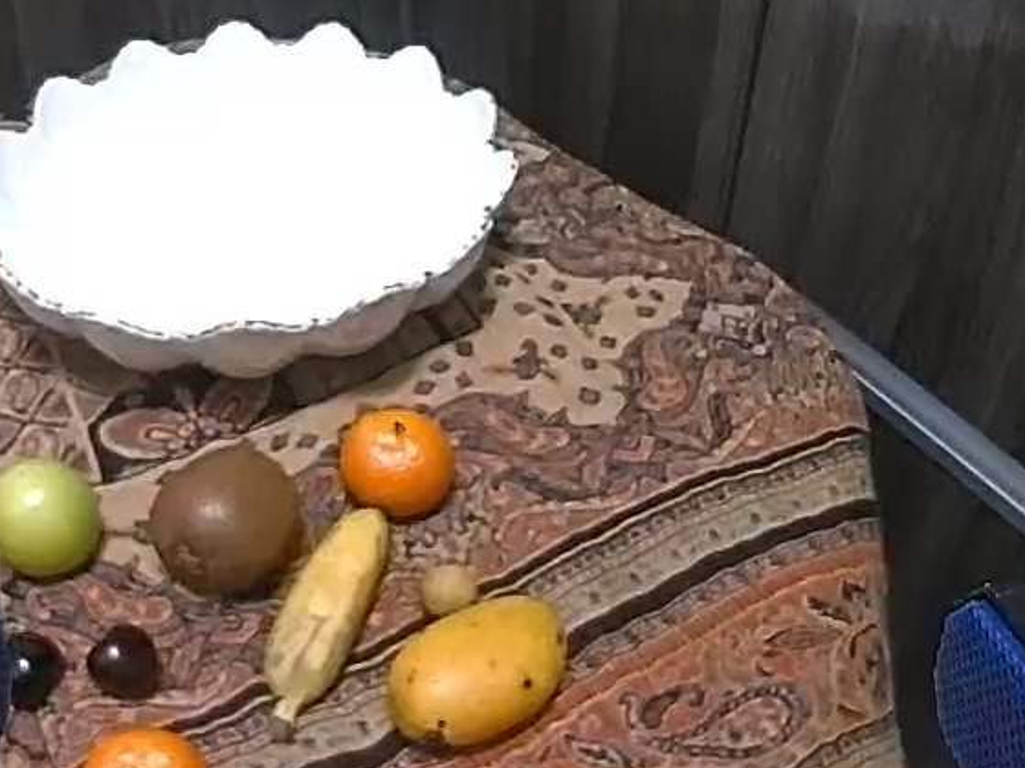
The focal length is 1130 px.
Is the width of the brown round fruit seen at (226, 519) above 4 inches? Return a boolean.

false

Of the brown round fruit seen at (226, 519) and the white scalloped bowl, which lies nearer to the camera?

the brown round fruit

